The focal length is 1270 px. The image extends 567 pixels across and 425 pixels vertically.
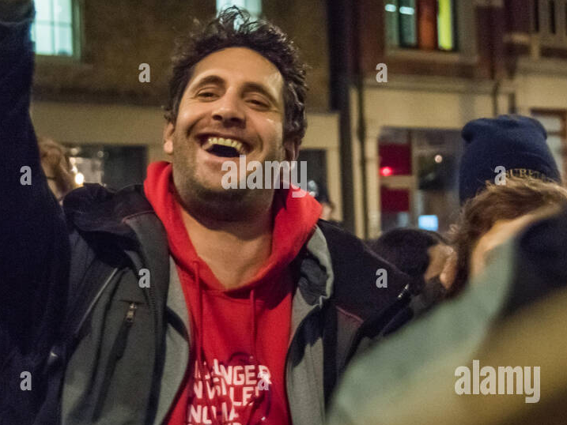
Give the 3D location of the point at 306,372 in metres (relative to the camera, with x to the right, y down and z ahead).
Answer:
(0.04, 0.30, 2.36)

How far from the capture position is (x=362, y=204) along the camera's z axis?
247 centimetres

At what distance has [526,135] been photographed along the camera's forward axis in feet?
7.88

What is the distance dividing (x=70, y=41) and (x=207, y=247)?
0.49 metres

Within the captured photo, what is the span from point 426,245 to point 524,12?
52 cm

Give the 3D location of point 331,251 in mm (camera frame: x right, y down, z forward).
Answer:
(94, 76, 2468)

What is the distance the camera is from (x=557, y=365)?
229 centimetres

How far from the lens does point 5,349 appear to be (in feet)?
7.97

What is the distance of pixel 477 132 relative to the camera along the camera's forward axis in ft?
8.07

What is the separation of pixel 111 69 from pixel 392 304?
710 millimetres

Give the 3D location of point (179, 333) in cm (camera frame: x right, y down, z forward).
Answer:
(-19, 23, 235)

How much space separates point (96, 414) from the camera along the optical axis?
2.32 m

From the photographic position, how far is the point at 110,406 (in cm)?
231

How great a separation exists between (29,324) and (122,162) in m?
0.38

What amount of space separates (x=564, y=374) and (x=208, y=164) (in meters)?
0.76

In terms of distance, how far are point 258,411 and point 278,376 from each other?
0.07m

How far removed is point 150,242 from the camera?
2.39 m

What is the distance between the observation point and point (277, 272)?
7.92ft
